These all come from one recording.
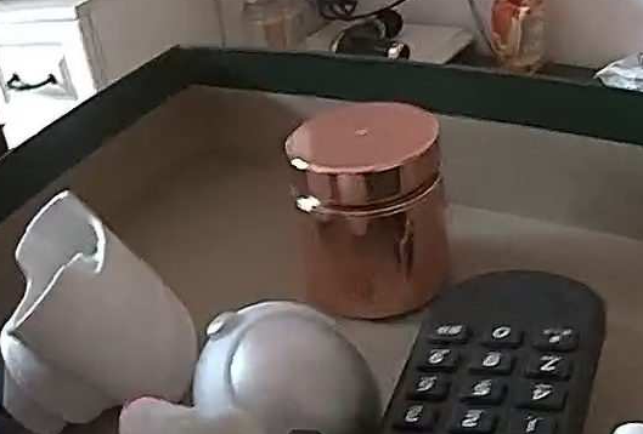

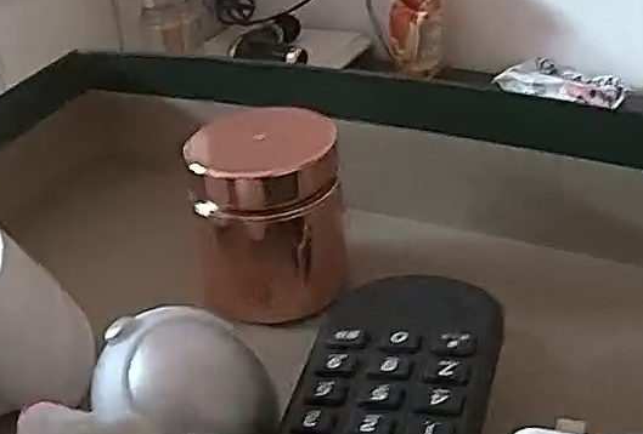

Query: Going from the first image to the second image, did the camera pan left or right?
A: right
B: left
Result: A
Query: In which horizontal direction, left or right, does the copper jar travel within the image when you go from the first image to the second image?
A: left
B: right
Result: A
